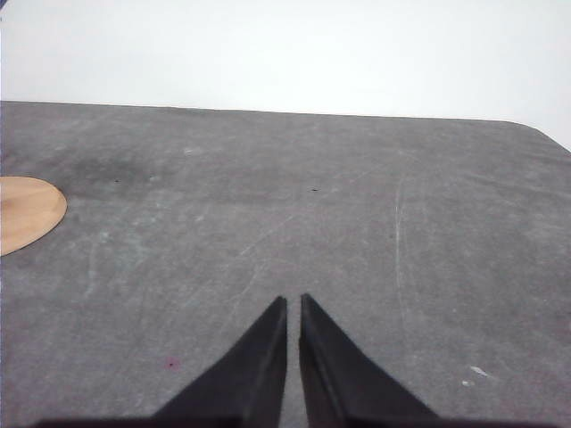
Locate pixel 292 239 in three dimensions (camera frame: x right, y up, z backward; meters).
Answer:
(-0.001, -0.025, -0.373)

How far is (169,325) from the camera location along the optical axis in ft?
0.913

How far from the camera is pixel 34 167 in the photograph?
48.3cm

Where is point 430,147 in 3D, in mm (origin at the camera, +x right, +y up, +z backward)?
(199, 95, -587)

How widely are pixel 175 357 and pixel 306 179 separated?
0.903ft

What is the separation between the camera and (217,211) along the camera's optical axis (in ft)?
1.344

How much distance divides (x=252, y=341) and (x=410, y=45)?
66.6 centimetres

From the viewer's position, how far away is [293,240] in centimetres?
37.2

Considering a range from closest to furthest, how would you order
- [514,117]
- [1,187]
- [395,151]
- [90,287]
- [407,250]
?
1. [90,287]
2. [407,250]
3. [1,187]
4. [395,151]
5. [514,117]

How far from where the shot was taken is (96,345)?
0.262 m

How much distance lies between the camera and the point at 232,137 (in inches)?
23.37

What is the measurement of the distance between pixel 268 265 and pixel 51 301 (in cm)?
16.2

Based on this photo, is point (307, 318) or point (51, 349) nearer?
point (307, 318)

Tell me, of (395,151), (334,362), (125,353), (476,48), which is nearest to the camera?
(334,362)

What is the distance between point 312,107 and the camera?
0.707 m

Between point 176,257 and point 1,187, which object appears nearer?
point 176,257

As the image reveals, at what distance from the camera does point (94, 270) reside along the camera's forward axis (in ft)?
1.065

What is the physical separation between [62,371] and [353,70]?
59.6 centimetres

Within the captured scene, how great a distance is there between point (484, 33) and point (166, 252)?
0.596 metres

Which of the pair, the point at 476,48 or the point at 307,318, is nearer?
the point at 307,318

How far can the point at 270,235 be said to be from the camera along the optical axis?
1.234 ft

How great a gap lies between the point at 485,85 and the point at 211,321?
0.623m

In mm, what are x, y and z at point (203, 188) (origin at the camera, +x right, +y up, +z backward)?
(-101, 27, -453)
